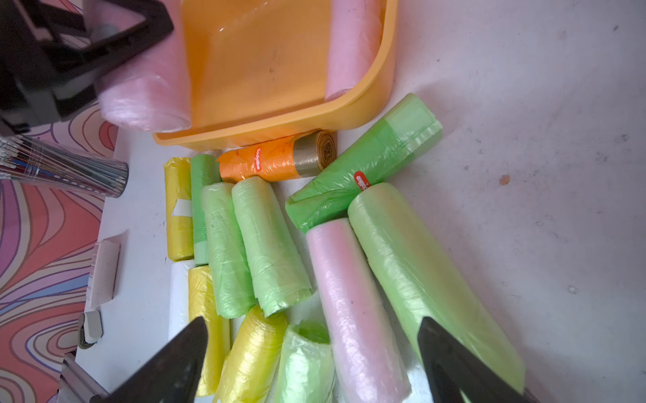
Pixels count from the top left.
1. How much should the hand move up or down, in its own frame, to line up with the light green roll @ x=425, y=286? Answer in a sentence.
Move 3.0 cm down.
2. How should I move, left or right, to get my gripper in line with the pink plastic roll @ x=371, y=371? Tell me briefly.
Looks like right.
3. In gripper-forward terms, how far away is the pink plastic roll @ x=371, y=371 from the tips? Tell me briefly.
About 3.2 cm.
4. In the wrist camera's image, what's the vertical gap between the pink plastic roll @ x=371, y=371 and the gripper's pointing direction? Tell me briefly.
8.6 cm down in the tool frame.
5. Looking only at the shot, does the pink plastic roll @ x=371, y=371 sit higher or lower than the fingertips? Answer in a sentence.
The pink plastic roll @ x=371, y=371 is lower in the shot.
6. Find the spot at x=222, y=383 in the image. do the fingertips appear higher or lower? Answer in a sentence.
The fingertips are higher in the image.
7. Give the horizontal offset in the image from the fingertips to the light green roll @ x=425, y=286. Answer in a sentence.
It's 7.7 cm right.
